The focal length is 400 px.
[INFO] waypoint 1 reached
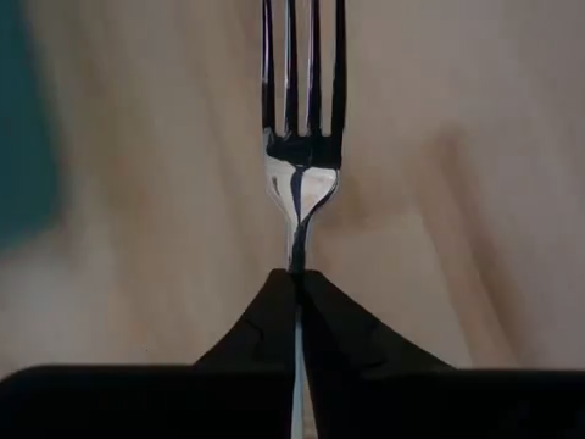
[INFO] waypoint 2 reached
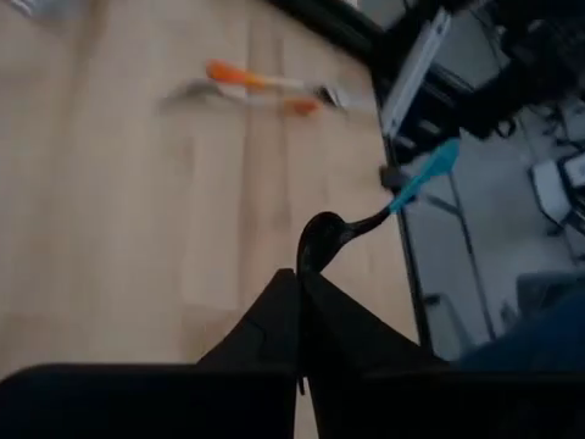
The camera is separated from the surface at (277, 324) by 3 in.
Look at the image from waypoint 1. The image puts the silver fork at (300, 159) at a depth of 4 in.
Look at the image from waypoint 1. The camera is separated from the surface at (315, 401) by 3 in.
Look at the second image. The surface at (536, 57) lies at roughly 23 in from the camera.
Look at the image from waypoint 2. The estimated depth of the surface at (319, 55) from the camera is 19 in.
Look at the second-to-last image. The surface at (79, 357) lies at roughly 8 in from the camera.
